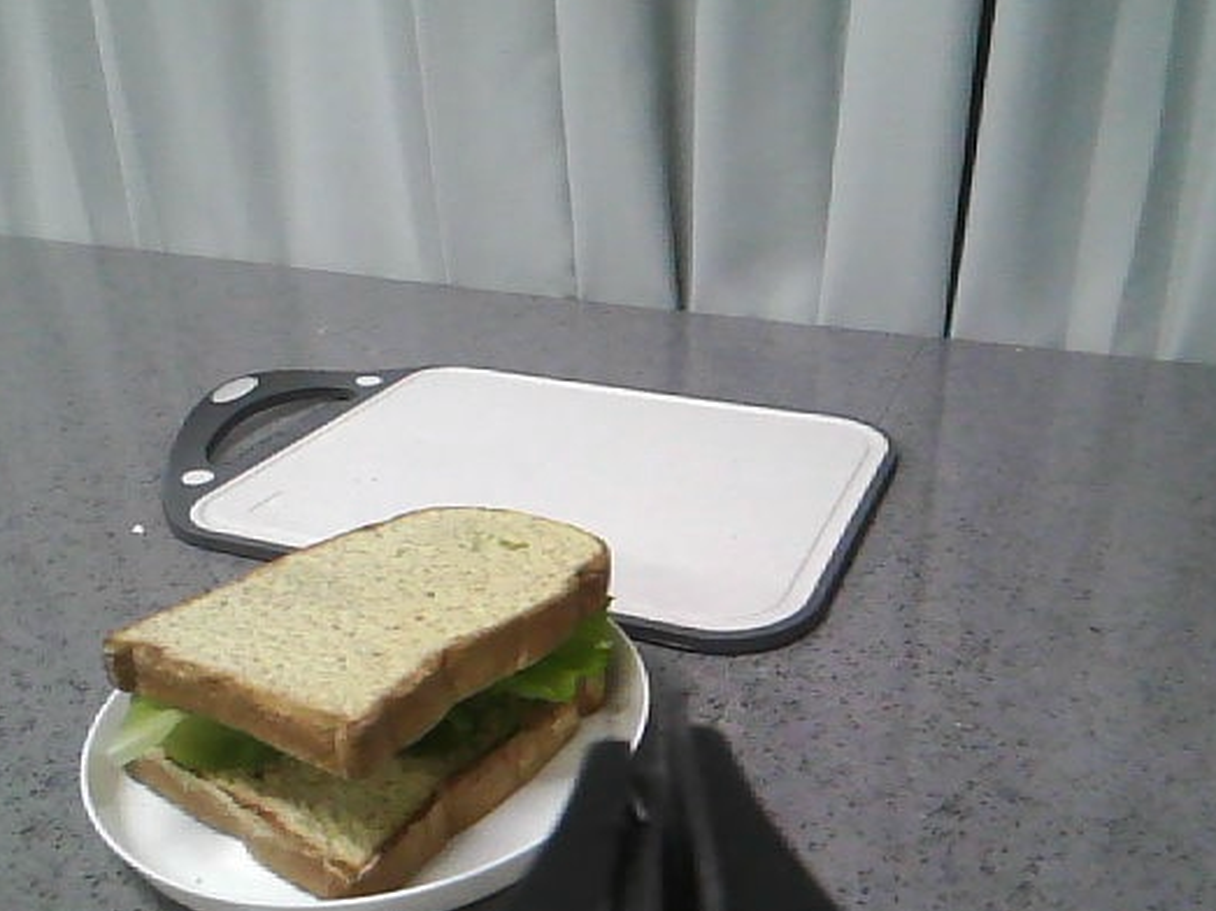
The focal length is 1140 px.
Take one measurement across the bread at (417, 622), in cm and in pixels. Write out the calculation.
Real size ≈ 13.9 cm
Edges: (210, 717), (599, 540)
Size in the image = √((599 - 210)² + (717 - 540)²) = 427 px
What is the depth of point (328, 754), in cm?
30.0
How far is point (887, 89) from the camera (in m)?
0.737
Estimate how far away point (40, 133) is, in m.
1.016
